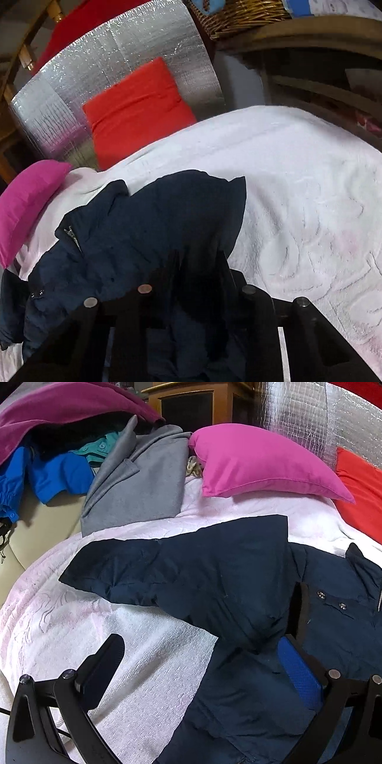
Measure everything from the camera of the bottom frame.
* **3D distance between the pink pillow at (259, 464) and the navy padded jacket at (259, 594):** 267 mm
* **3D dist the white-pink blanket at (148, 649) to the grey coat at (138, 482):** 397 mm
* **the white-pink blanket at (148, 649) z-depth:** 194 mm
* **proximity winner the pink pillow at (259, 464) vs the navy padded jacket at (259, 594):** the navy padded jacket
* **the grey coat at (138, 482) depth value:** 410 mm
* **nearer item, the spot at pixel (162, 725) vs the spot at pixel (207, 504):** the spot at pixel (162, 725)
